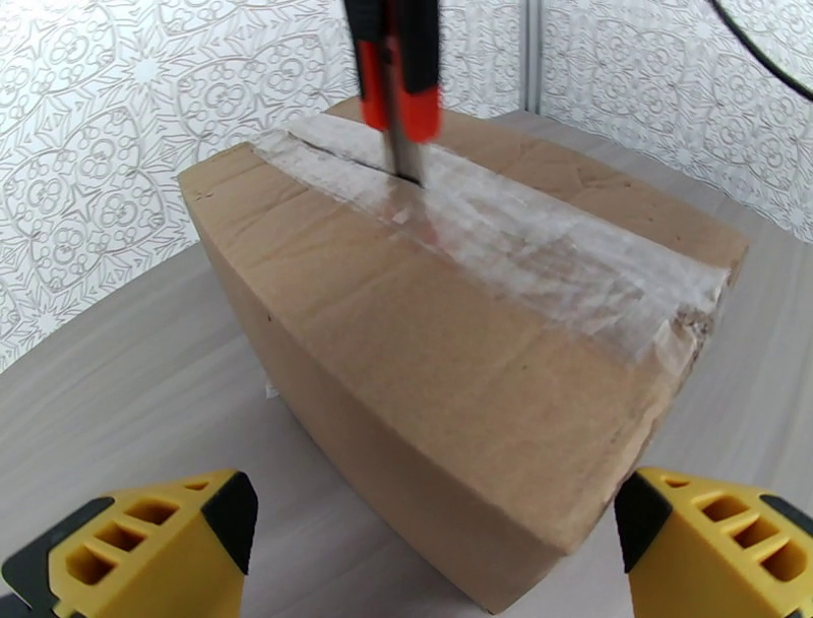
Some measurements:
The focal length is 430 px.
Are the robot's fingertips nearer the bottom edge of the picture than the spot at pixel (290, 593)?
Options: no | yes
no
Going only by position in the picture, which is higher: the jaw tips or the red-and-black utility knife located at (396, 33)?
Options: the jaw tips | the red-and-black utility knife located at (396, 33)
the red-and-black utility knife located at (396, 33)
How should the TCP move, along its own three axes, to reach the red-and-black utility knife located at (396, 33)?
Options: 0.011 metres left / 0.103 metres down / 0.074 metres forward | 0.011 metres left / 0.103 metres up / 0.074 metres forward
0.011 metres left / 0.103 metres up / 0.074 metres forward
